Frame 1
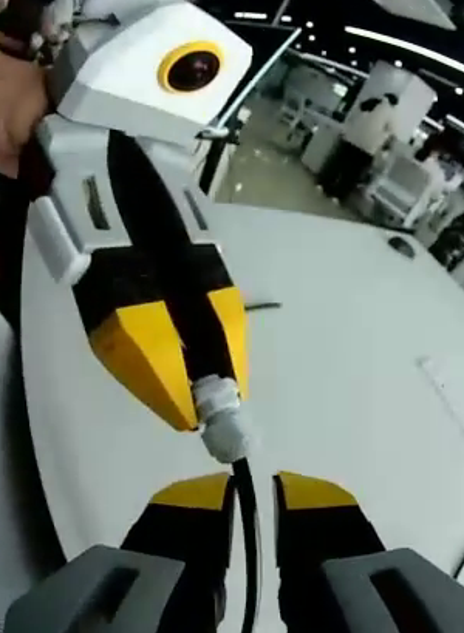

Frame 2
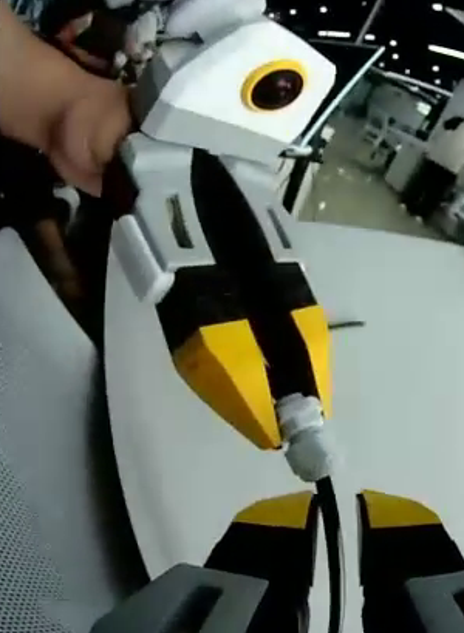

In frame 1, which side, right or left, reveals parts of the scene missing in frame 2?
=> right
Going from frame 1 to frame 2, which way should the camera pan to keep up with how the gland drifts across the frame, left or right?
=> right
